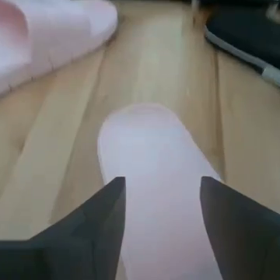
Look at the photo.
Q1. How far must the jaws travel forward to reach the level of the slide at (152, 171)?
A1. 99 mm.

Q2. Is the gripper's aim off the slide at (152, 171) by no more than 20 mm? (yes/no)
A2. No.

